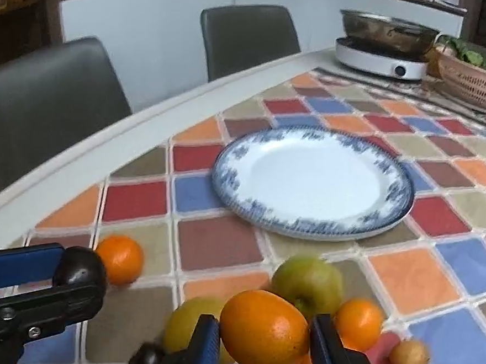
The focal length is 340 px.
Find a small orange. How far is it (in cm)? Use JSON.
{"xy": [264, 331], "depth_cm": 11.2}
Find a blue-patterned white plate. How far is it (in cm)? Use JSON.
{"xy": [301, 182], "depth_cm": 35.7}
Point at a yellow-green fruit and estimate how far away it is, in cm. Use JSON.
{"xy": [307, 282], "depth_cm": 20.7}
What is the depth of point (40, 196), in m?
0.336
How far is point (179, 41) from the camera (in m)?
1.058
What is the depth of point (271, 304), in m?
0.119
